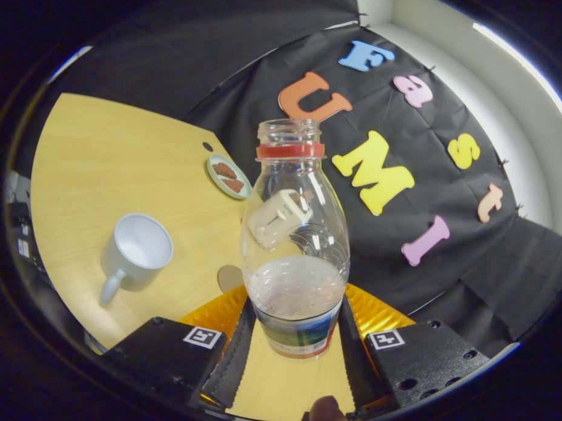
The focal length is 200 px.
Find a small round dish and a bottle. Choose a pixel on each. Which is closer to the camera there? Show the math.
Small round dish: at (216, 159), depth ≈ 72.1 cm
Bottle: at (295, 231), depth ≈ 8.8 cm
Compare the depths: 8.8 < 72.1
Closer: bottle
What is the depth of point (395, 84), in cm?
81.4
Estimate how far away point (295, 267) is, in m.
0.091
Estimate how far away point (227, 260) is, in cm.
44.7
